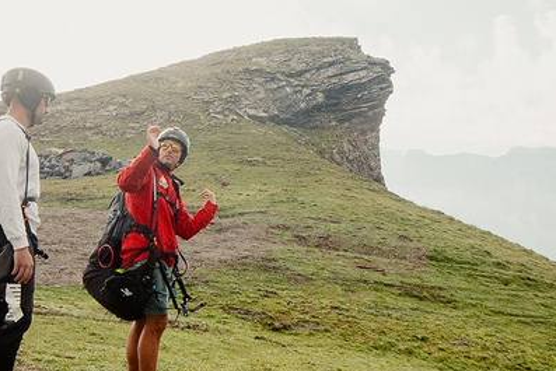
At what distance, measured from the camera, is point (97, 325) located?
17.3m

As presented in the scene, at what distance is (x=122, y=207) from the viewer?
7750 mm

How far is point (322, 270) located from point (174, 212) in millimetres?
23178

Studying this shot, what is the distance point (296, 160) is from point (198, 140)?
1355 centimetres

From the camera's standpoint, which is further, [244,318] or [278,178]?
[278,178]

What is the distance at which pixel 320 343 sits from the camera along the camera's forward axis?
2038 centimetres

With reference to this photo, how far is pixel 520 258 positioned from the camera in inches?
1579

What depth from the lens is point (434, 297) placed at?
2853 cm

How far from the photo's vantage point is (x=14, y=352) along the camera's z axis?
6.41 m

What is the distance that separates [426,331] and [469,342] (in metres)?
2.00

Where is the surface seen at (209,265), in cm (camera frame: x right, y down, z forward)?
(-385, 460, 2916)

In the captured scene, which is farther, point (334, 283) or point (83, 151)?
point (83, 151)

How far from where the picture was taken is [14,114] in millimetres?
6522

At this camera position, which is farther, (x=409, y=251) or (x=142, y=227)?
(x=409, y=251)

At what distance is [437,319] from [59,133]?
61.6 m

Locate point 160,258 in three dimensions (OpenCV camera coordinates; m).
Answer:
(-1.72, 1.08, 7.57)

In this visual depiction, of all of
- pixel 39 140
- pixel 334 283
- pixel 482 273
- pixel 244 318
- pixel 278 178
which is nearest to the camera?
pixel 244 318

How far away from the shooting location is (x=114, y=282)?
7186 millimetres

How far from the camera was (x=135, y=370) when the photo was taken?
8.03 m

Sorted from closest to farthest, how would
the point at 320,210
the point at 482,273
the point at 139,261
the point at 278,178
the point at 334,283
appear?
the point at 139,261 < the point at 334,283 < the point at 482,273 < the point at 320,210 < the point at 278,178

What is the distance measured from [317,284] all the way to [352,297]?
2222 mm

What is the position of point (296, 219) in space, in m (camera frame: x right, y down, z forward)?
(1.61, 2.82, 41.52)

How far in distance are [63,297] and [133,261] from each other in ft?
52.6
